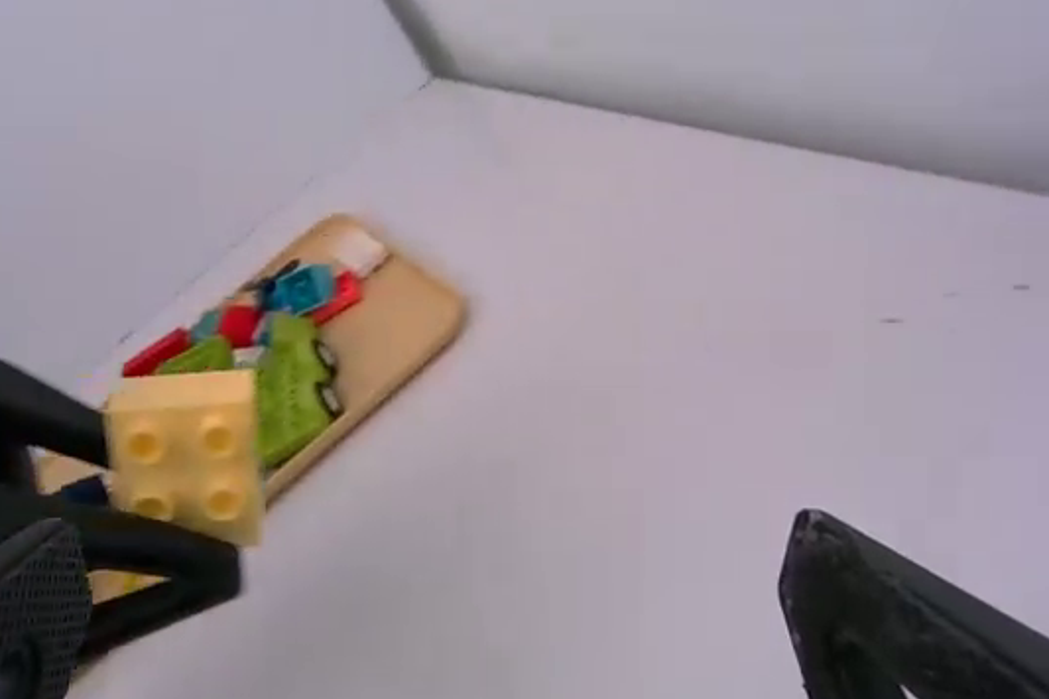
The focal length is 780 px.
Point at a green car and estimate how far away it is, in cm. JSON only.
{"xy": [298, 404], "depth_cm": 48.5}
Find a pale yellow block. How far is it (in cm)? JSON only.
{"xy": [180, 430], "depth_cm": 17.6}
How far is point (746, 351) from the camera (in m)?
0.366
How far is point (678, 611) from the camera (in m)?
0.293
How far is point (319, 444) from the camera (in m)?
0.472
